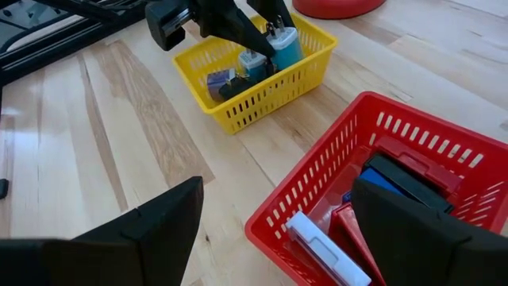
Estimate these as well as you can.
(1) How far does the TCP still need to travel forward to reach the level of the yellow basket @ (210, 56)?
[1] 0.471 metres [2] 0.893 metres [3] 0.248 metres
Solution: 3
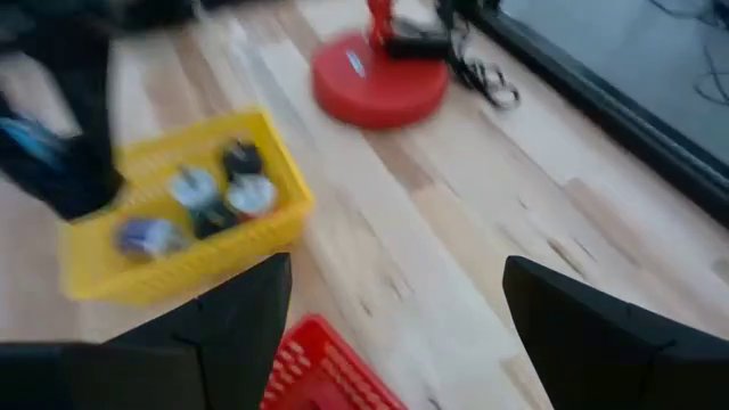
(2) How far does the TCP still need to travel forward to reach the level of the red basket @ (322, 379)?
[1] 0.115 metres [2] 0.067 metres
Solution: 2
